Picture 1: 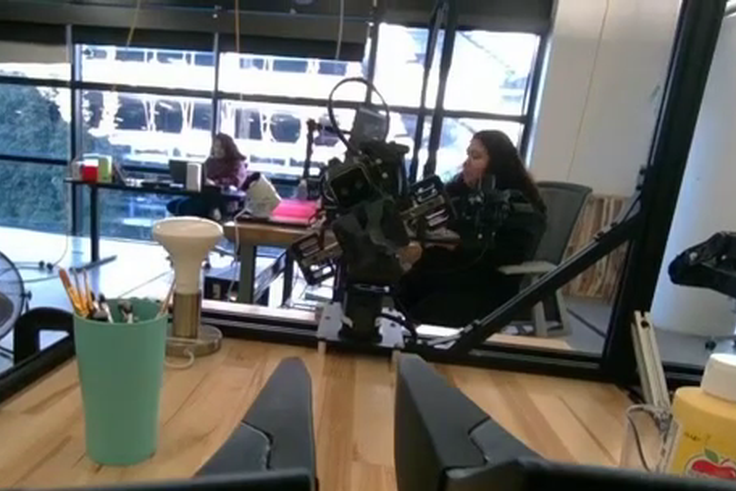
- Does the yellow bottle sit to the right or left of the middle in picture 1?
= right
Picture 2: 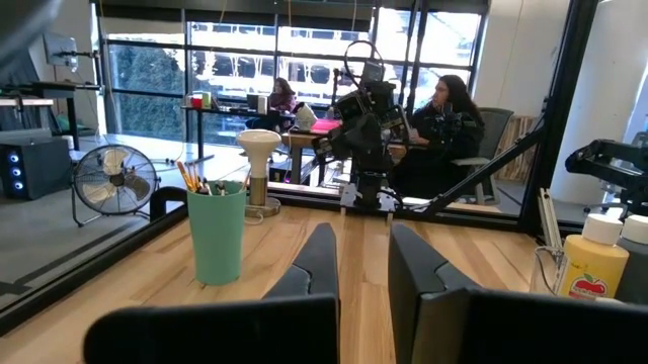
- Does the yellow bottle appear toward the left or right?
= right
